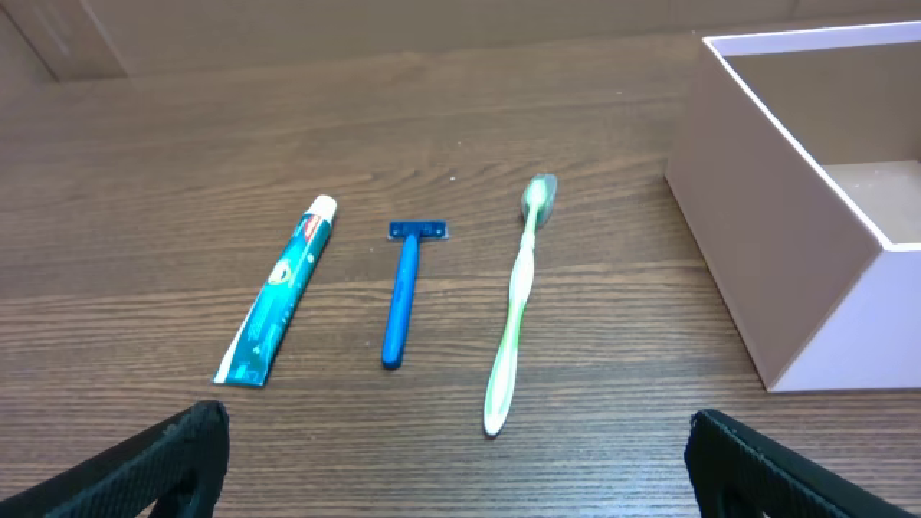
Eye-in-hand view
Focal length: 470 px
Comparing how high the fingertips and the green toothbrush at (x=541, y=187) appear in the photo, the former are lower.
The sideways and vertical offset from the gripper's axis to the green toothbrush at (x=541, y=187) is 5.5cm right and 2.6cm down.
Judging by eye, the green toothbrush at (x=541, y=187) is 32.8cm from the camera.
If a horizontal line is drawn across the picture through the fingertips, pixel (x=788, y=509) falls below it.
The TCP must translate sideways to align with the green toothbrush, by 5.5cm right.
